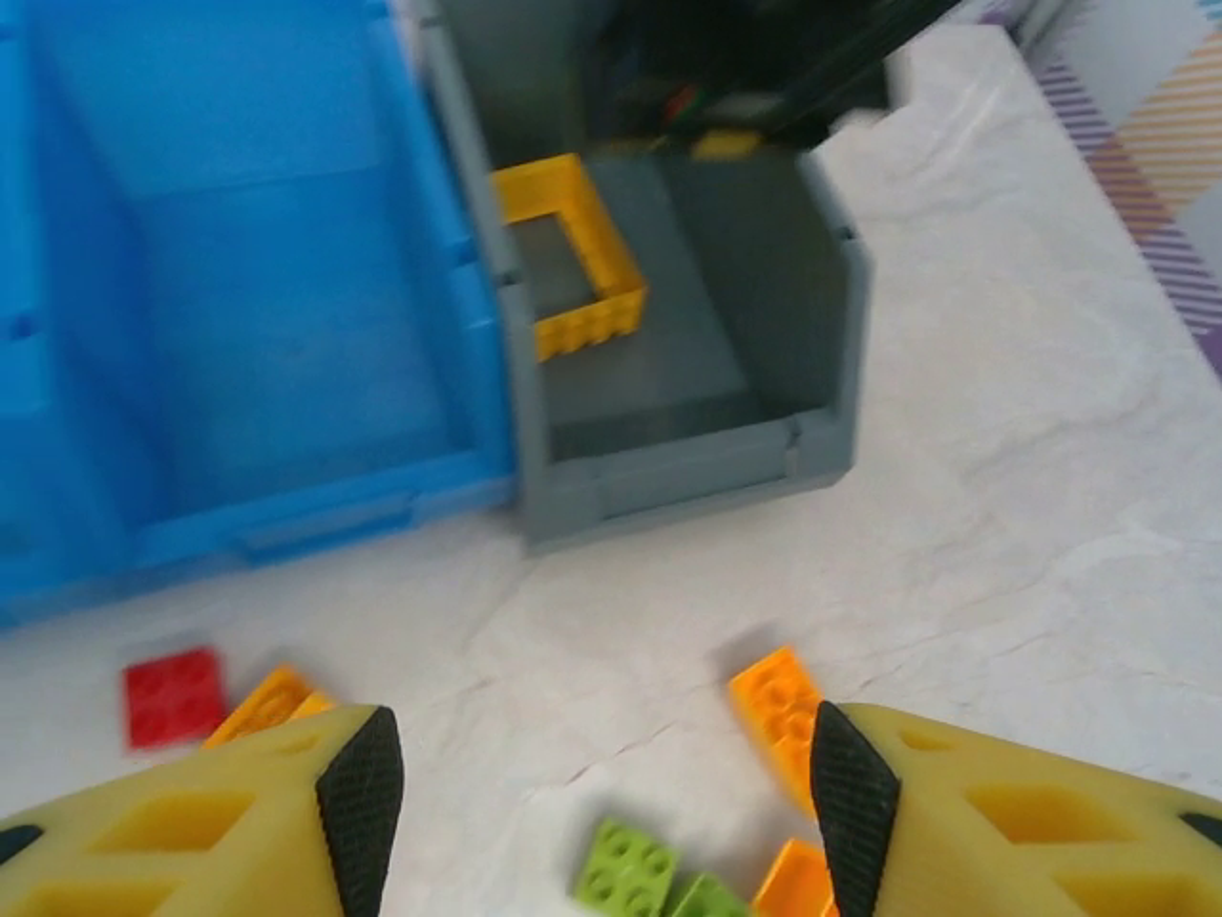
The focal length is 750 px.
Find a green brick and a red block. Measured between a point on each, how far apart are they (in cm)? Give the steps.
Green brick: at (625, 879), depth ~ 27.8 cm
Red block: at (176, 698), depth ~ 28.0 cm
Gap in the image plane ~ 18.2 cm
Depth gap = 28.0 - 27.8 = 0.2 cm
Total distance = sqrt(gap in the image plane**2 + depth gap**2) = sqrt(18.2**2 + 0.2**2) = 18.2 cm
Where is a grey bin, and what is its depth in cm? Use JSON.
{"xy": [722, 405], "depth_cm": 39.3}
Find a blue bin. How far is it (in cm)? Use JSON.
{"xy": [252, 362], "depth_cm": 36.1}
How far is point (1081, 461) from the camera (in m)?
0.421
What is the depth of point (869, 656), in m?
0.352
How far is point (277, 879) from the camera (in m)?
0.061
